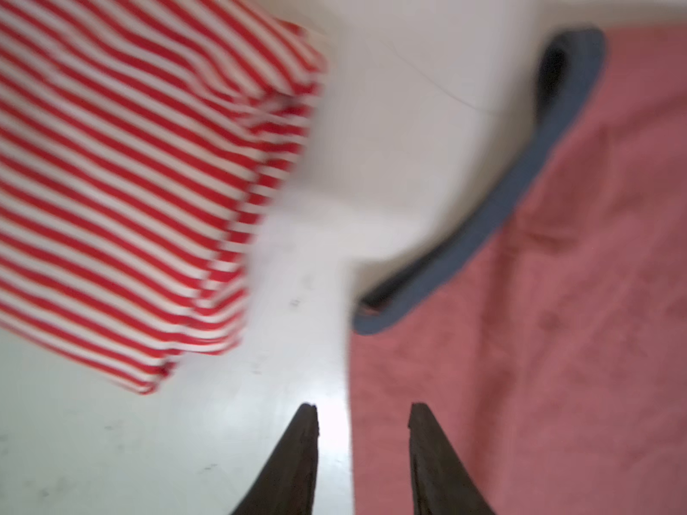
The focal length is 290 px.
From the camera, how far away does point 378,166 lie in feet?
0.529

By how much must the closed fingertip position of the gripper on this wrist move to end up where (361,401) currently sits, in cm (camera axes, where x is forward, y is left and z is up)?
(8.5, -0.6, -3.3)

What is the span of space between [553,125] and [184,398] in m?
0.244

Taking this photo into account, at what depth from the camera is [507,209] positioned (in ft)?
0.484

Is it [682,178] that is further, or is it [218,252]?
[682,178]

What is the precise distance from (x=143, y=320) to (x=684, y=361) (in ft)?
1.081

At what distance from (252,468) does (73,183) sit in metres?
0.174

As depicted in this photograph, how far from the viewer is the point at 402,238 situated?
166mm

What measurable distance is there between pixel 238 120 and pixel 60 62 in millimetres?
77

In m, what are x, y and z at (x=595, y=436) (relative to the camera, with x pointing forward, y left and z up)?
(0.184, -0.173, -0.115)

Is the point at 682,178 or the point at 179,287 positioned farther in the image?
the point at 682,178

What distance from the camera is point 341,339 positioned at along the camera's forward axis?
0.571 feet

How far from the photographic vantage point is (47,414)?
7.10 inches

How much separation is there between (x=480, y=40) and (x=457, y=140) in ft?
0.167

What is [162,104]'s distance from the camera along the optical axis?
133 millimetres

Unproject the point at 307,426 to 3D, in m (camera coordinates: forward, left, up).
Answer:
(0.082, 0.010, -0.045)

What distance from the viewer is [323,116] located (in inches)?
6.22

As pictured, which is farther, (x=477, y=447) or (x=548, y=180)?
(x=477, y=447)

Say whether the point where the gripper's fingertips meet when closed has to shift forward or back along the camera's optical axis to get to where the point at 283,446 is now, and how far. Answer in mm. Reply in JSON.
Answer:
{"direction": "back", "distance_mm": 19}

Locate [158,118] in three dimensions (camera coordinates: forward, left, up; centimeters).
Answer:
(13.4, 8.1, 5.8)

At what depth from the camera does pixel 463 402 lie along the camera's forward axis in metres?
0.179

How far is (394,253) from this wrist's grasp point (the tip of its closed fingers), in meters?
0.094

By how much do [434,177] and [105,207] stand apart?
0.536ft

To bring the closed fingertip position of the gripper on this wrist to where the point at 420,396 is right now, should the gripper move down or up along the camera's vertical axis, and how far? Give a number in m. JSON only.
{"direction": "down", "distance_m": 0.031}

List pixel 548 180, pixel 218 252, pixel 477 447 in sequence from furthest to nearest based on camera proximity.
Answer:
pixel 477 447 → pixel 548 180 → pixel 218 252

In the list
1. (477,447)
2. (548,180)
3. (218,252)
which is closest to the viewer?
(218,252)

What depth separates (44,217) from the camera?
0.451ft
